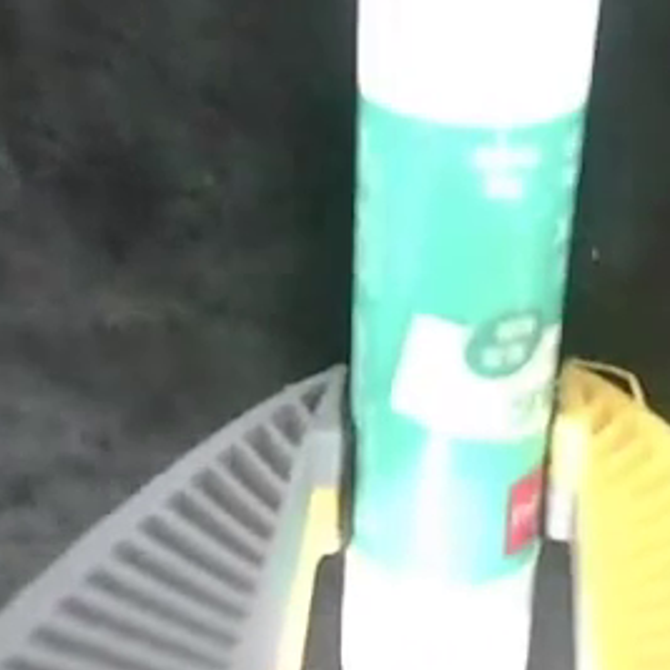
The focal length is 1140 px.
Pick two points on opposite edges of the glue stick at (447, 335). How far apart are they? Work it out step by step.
Real size ≈ 2.2 cm
Opposite edges: (352, 333), (557, 339)
Size in pixels = √((557 − 352)² + (339 − 333)²) = 205 px
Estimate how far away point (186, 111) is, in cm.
11.7
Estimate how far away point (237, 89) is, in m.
0.116
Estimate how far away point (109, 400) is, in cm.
13.4
